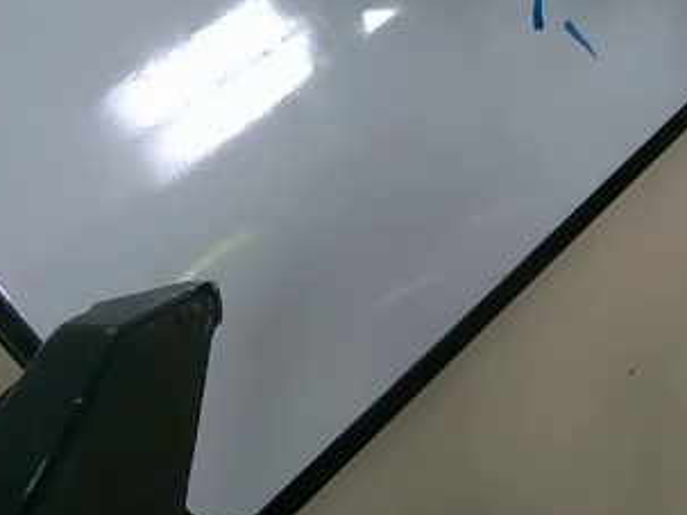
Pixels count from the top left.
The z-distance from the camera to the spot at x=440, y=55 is 0.19 m.
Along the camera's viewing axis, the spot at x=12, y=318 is 0.15 m out.
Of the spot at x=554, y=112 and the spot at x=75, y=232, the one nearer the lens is the spot at x=75, y=232.
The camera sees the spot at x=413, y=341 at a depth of 0.18 m.
